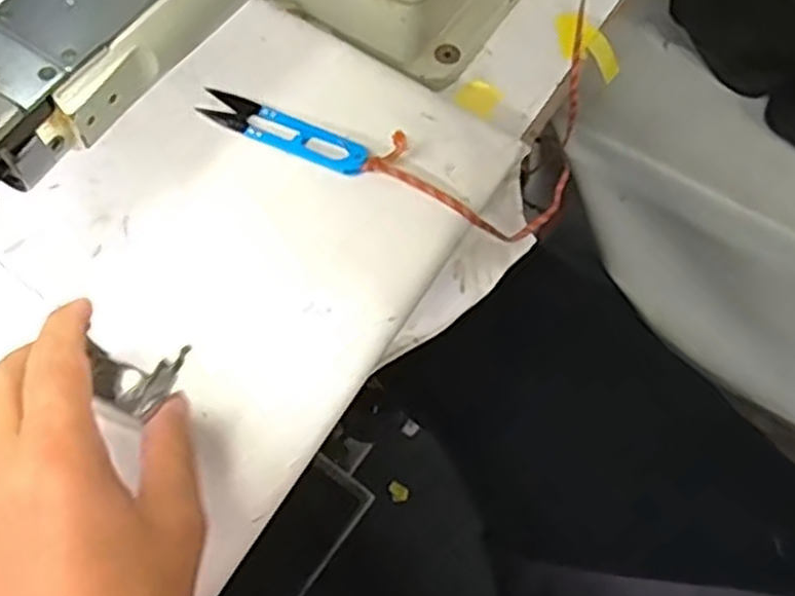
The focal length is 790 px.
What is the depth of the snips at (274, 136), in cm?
43.1
